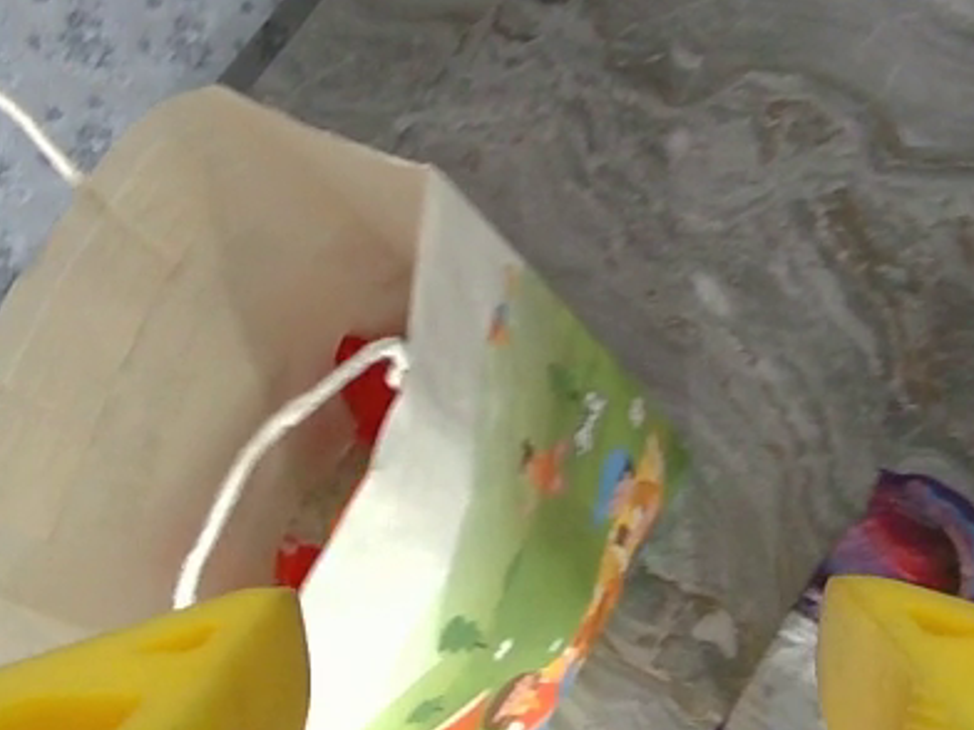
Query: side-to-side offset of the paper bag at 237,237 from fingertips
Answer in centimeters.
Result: In the left-right direction, the paper bag at 237,237 is displaced from the claw by 13.0 centimeters left.
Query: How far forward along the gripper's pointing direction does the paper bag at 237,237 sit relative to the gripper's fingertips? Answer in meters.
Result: Counting only the direction the gripper points, the paper bag at 237,237 is ahead of the jaw tips by 0.296 meters.
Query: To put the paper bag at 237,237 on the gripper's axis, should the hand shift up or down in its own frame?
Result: For pointing at the paper bag at 237,237, the required vertical shift in gripper coordinates is down.
